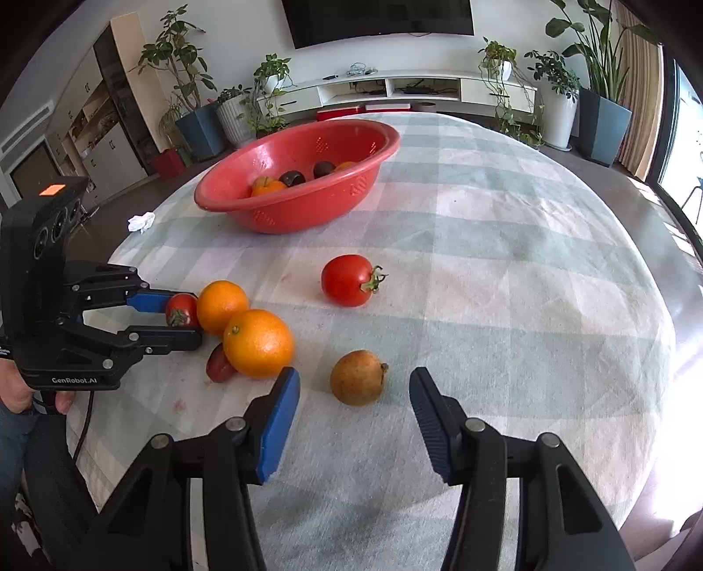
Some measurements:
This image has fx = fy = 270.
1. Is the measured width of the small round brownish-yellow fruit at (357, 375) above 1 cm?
Yes
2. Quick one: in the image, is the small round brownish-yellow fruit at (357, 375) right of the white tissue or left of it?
right
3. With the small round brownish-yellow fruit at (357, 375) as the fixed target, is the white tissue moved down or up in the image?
down
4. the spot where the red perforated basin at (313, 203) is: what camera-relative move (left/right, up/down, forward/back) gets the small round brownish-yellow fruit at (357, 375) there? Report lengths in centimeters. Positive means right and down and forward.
(-3.0, -10.4, 6.1)
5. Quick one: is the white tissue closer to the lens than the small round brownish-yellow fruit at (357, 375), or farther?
farther
